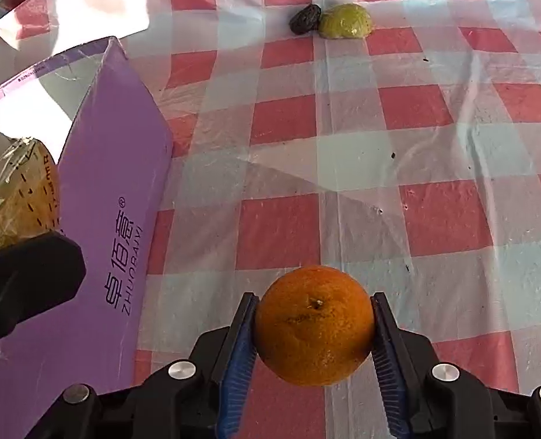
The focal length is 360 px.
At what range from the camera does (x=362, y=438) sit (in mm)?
165

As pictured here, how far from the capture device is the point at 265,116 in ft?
1.019

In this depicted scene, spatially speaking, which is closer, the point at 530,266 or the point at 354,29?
the point at 530,266

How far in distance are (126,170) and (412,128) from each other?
0.217m

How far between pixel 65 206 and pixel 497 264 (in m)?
0.250

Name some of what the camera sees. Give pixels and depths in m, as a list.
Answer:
- orange [315, 325]: 0.094 m
- purple box [102, 249]: 0.192 m

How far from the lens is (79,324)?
6.49 inches

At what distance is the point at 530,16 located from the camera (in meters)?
0.306

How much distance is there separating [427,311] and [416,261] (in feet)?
0.108

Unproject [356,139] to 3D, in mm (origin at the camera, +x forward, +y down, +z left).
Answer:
(272, -63, -67)

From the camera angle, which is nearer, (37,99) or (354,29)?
(37,99)

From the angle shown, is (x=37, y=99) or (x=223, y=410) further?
(x=37, y=99)

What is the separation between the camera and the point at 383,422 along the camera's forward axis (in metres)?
0.166

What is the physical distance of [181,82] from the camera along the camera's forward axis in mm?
380

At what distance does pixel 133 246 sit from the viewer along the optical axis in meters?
0.230

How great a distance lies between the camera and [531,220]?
199mm

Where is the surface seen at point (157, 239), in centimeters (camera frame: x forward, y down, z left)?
(26.9, 1.5, 8.8)

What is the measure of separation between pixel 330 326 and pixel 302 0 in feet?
1.294
